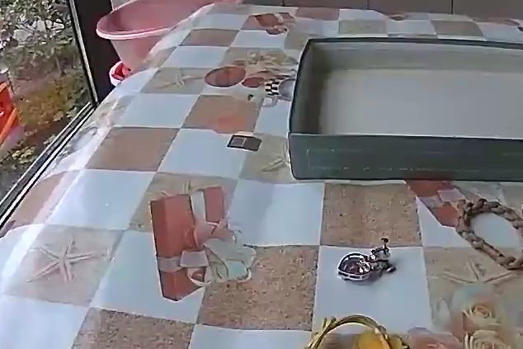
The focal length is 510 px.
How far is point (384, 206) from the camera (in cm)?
34.2
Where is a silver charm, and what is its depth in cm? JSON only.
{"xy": [358, 266], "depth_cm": 29.5}
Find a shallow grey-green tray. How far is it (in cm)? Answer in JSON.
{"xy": [376, 106], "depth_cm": 44.8}
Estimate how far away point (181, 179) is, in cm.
36.3
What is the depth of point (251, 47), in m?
0.570
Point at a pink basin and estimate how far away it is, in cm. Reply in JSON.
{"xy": [161, 13], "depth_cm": 132.3}
